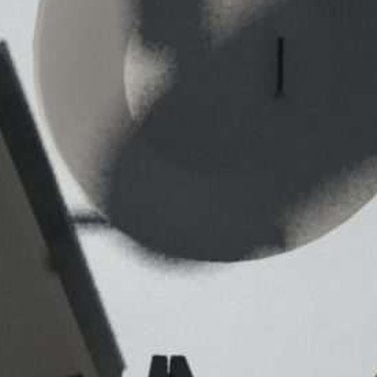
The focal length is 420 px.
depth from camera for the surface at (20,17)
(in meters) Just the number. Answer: 0.174
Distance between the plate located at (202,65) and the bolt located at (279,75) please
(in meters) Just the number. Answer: 0.032
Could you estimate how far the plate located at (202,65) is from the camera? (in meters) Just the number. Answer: 0.184
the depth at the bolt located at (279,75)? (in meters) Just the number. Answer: 0.186
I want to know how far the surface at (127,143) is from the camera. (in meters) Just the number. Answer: 0.184
